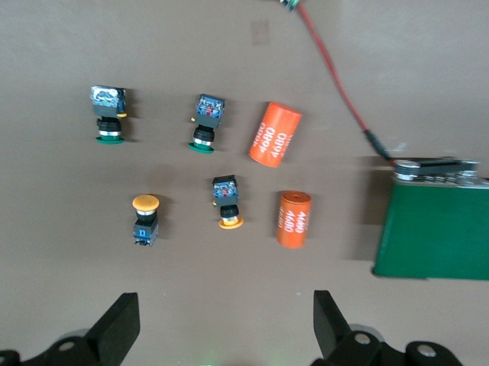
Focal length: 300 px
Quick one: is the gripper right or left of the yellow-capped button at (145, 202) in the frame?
right
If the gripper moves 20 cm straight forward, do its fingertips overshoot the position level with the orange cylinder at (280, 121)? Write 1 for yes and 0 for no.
0
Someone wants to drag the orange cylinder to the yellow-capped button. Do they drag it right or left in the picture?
left
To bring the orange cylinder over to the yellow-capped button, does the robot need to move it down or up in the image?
down
